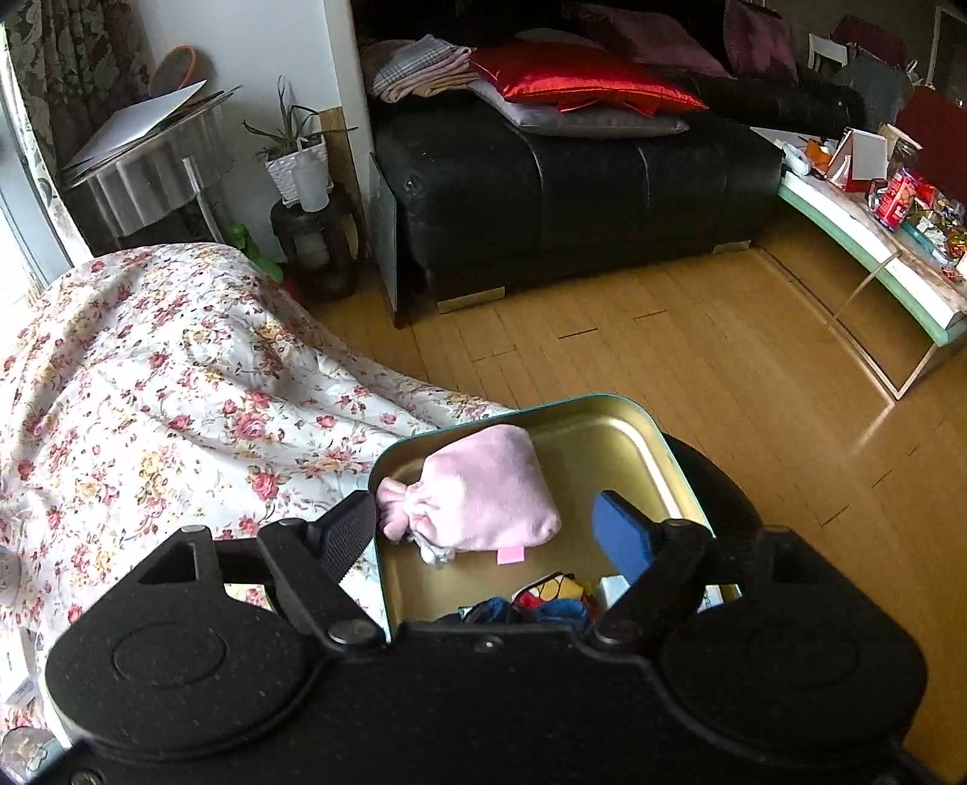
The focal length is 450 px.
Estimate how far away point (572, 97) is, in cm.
65.4
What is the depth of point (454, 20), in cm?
133.8
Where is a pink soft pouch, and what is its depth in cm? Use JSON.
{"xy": [484, 502], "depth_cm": 24.6}
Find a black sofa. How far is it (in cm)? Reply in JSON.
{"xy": [575, 182], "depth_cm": 75.9}
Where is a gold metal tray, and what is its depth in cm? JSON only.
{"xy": [629, 435], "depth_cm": 31.4}
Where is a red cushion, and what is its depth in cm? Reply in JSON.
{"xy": [581, 79], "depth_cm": 63.9}
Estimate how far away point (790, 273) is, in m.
1.008
